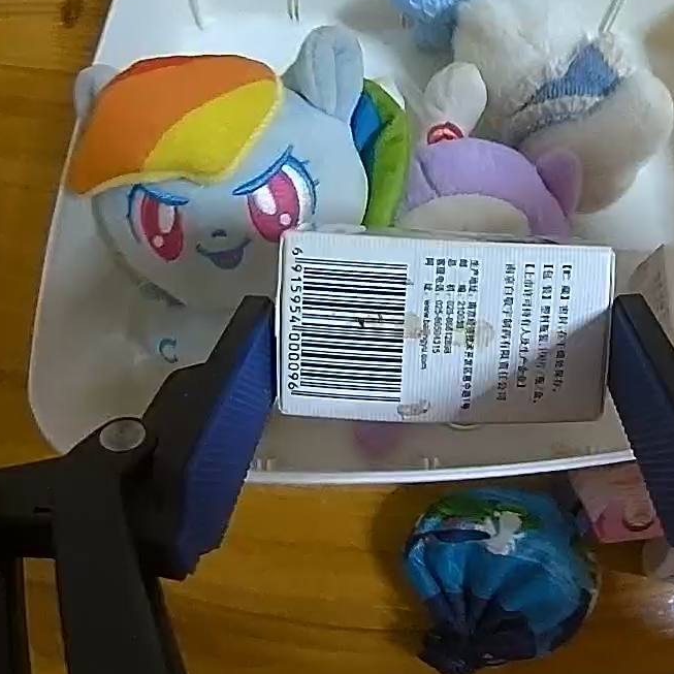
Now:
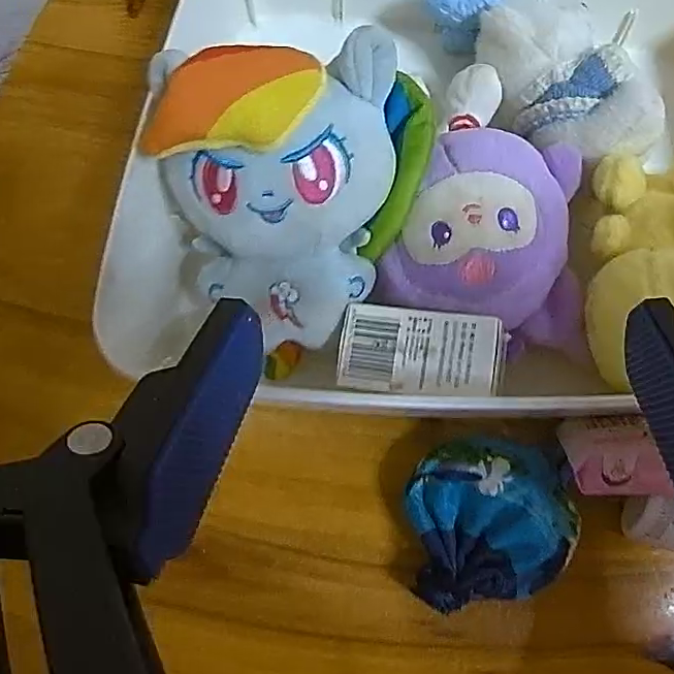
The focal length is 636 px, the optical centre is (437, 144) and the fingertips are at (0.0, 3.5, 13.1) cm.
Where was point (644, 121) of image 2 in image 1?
[653, 118]
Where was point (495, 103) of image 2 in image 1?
[480, 108]
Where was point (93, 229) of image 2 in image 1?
[30, 276]
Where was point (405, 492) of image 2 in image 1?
[403, 554]
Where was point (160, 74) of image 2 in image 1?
[87, 96]
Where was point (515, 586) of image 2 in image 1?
[534, 646]
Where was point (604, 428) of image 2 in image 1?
[621, 470]
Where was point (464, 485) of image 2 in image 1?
[470, 545]
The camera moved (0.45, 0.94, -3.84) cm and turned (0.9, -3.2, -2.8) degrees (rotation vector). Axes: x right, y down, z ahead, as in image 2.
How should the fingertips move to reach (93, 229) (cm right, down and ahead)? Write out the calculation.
Same point in image 1: (30, 276)
Lens distortion: too large to triangulate
Depth by eye ~ 29.4 cm
Right of the camera ~ -17.9 cm
Down from the camera ~ 4.4 cm
Offset = (right, down, depth) - fingertips = (-17.9, 4.4, 29.4) - (0.0, 3.5, 13.1) = (-17.9, 0.9, 16.3) cm
Would the fingertips close on that exact spot? no
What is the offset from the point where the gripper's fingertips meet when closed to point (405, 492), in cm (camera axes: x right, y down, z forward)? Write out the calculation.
Same point in image 1: (403, 554)
Lens distortion: too large to triangulate
Depth by eye ~ 23.5 cm
Right of the camera ~ -1.3 cm
Down from the camera ~ 14.4 cm
Offset = (right, down, depth) - fingertips = (-1.3, 14.4, 23.5) - (0.0, 3.5, 13.1) = (-1.3, 10.9, 10.4) cm
Would the fingertips close on that exact spot? no
